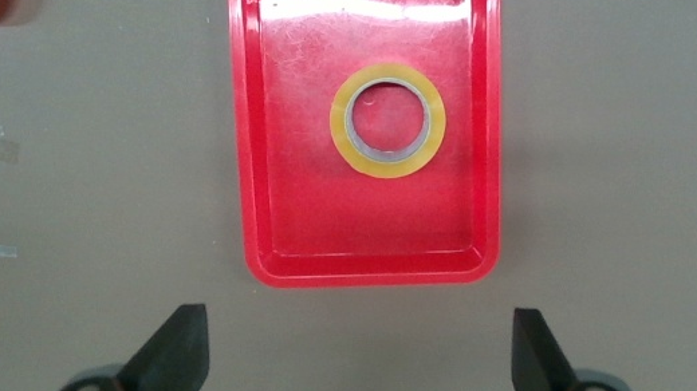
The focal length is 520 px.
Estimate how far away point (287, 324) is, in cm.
57.9
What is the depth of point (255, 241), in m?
0.54
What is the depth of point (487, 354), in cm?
58.6
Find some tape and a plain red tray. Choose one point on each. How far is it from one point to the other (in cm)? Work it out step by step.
Tape: pixel (385, 164), depth ≈ 50.4 cm
Plain red tray: pixel (312, 22), depth ≈ 53.4 cm
Offset across the image ≈ 16.3 cm
Depth offset = 53.4 − 50.4 = 3.0 cm
Distance = √(offset across the image² + depth offset²) = √(16.3² + 3.0²) = 16.6 cm
